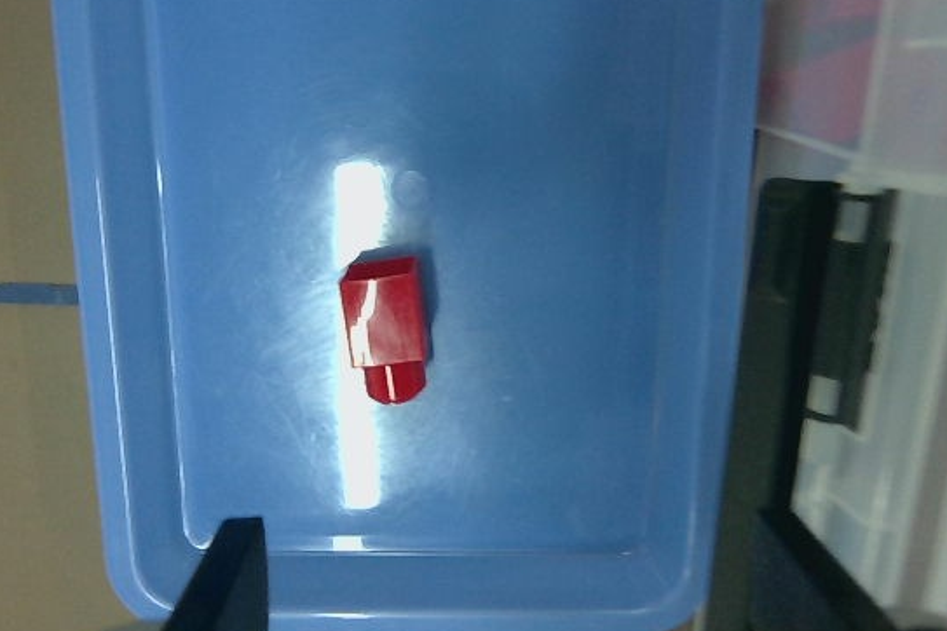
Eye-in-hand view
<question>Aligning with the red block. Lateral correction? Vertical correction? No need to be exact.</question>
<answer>Left by 4 cm, up by 1 cm.</answer>
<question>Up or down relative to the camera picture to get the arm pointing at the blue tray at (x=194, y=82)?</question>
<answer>Up.</answer>
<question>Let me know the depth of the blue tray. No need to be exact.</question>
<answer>Roughly 33 cm.</answer>
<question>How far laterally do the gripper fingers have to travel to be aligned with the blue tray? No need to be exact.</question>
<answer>Left by 11 cm.</answer>
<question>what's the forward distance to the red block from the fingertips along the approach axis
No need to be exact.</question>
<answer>Roughly 16 cm.</answer>
